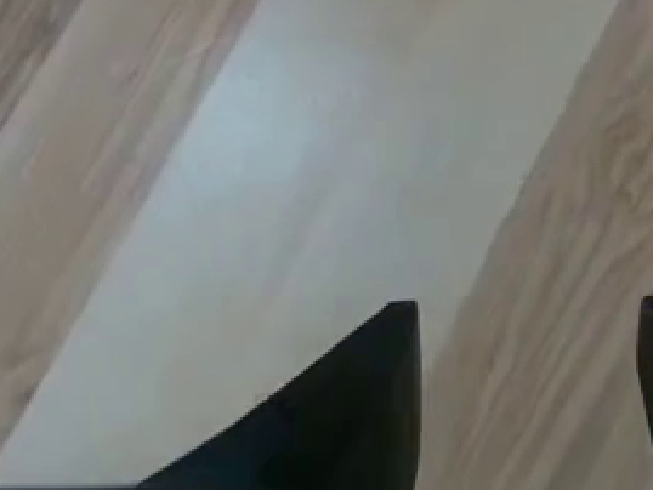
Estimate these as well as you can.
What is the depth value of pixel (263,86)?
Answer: 219 mm.
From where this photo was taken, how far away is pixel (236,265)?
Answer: 219 mm.
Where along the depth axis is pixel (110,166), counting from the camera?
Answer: 225 mm.
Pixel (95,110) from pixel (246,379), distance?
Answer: 84 mm.
